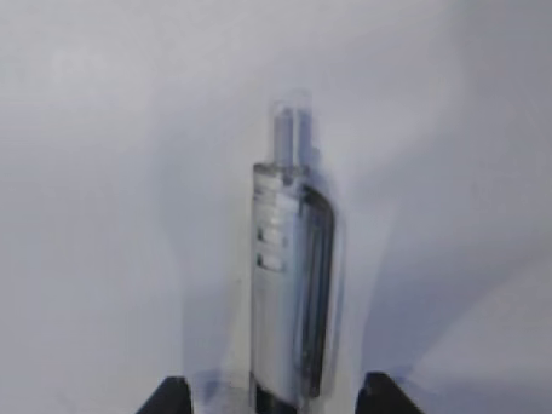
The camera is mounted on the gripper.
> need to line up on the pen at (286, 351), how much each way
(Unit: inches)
0.1 in to the right and 0.4 in up
